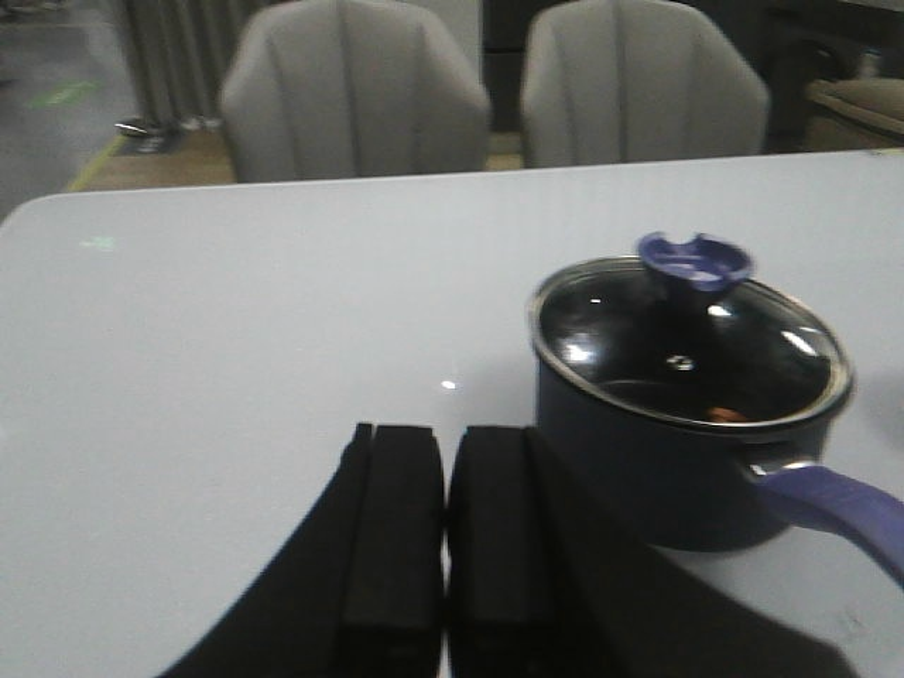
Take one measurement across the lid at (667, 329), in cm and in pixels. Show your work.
True span ≈ 16.3 cm
Endpoints: (531, 325), (831, 335)
Span in the image = √((831 - 531)² + (335 - 325)²) = 300 px
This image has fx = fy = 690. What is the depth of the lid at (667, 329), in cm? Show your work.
Distance = focal length × true span / span in the image = 690 × 16.3 / 300 = 37.5 cm
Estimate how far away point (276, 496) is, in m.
0.40
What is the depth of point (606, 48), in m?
1.33
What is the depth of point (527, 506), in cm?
9.2
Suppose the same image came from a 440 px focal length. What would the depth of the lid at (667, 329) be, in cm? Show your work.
Distance = focal length × true span / span in the image = 440 × 16.3 / 300 = 23.9 cm
